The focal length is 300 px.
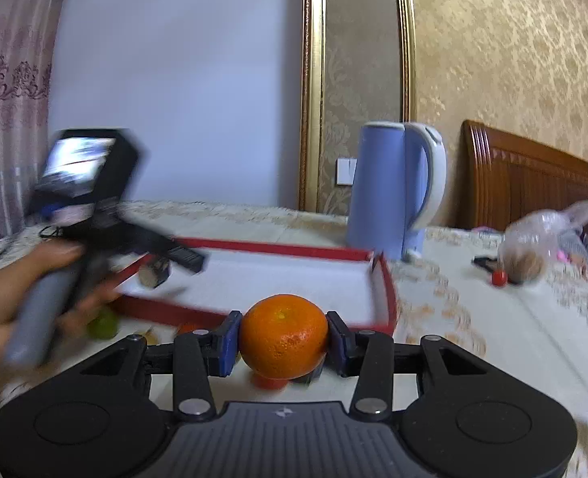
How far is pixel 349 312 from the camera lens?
334 mm

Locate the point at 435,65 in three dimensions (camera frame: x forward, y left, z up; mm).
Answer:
(950, -566, 688)

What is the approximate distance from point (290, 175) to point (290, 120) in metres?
0.215

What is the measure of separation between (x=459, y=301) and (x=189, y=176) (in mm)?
1066

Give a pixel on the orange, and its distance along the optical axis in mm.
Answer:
(282,335), 111 mm

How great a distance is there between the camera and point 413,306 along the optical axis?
35.0 centimetres

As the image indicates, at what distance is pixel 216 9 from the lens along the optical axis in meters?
0.934

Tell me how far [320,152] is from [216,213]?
0.452 m

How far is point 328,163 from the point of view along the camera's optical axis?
3.389 feet

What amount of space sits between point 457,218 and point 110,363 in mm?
1276

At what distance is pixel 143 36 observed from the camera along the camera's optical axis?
3.131 feet

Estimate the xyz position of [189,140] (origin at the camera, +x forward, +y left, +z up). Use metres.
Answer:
(1.100, 0.412, 0.394)

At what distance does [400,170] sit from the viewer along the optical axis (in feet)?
1.531

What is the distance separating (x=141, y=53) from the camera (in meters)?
0.979

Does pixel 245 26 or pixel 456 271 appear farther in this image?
pixel 245 26

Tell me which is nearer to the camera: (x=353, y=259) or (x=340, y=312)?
(x=340, y=312)

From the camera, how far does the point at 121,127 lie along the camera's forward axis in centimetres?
107.2

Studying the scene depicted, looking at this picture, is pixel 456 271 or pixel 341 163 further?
pixel 341 163
